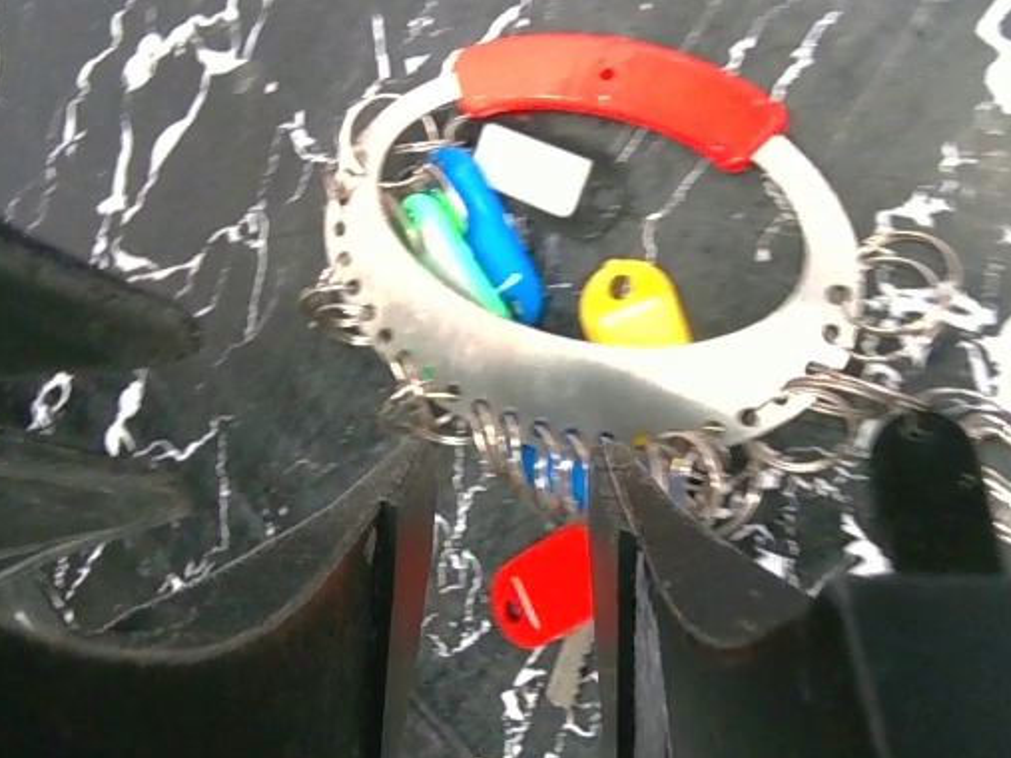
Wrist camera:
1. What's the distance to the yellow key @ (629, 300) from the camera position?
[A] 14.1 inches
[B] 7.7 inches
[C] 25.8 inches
[B]
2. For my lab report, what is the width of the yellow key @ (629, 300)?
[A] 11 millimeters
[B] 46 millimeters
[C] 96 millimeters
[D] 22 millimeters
[D]
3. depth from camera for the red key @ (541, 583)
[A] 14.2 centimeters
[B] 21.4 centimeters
[B]
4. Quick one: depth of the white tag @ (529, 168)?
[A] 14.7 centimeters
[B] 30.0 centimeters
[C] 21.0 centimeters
[C]
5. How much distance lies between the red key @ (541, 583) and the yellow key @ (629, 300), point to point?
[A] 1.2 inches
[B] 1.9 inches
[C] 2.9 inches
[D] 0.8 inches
[C]
